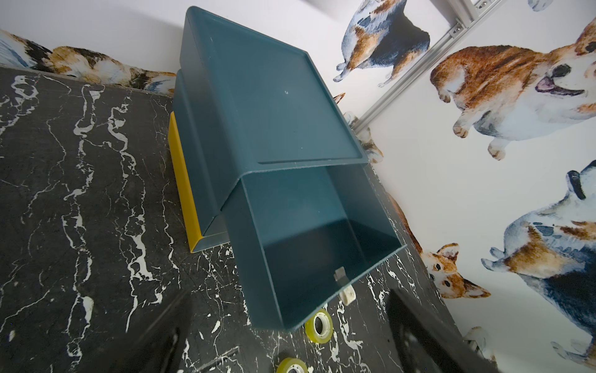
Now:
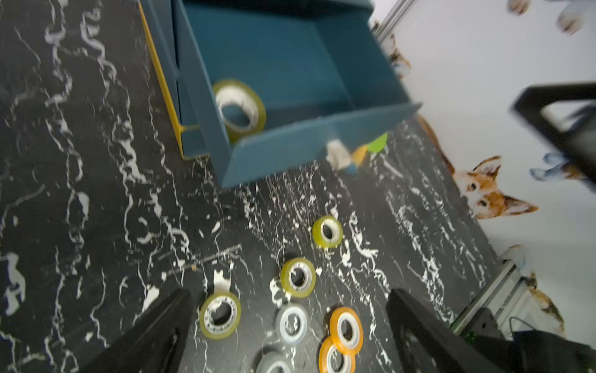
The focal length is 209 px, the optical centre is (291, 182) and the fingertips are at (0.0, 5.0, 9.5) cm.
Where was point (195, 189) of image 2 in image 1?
[198, 284]
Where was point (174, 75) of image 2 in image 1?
[214, 212]
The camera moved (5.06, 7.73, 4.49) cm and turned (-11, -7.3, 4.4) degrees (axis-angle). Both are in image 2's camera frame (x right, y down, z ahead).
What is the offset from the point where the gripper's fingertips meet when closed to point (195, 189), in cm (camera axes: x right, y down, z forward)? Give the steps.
Match in image 1: (198, 284)
Lens distortion: small, but non-square pixels can throw off triangulation
Depth by eye ≈ 29.5 cm
Right of the camera = (x − centre x) × depth / focal length = (195 − 291) × 29.5 / 209 = -13.6 cm
Down from the camera = (y − centre y) × depth / focal length = (189 − 182) × 29.5 / 209 = 1.0 cm
From the fingertips = (right, down, depth) − fingertips = (-13.6, 1.0, 29.5) − (0.0, 5.0, 9.5) = (-13.6, -4.0, 20.0) cm
Between the fingers? no
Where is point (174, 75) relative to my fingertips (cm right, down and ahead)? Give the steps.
Match in image 1: (214, 212)
Lens distortion: small, but non-square pixels can throw off triangulation
Depth by eye ≈ 17.8 cm
Right of the camera ≈ -10.0 cm
Down from the camera ≈ -8.5 cm
From the fingertips = (right, down, depth) − fingertips = (-10.0, -8.5, 17.8) − (0.0, 5.0, 9.5) = (-10.0, -13.5, 8.3) cm
Between the fingers? no
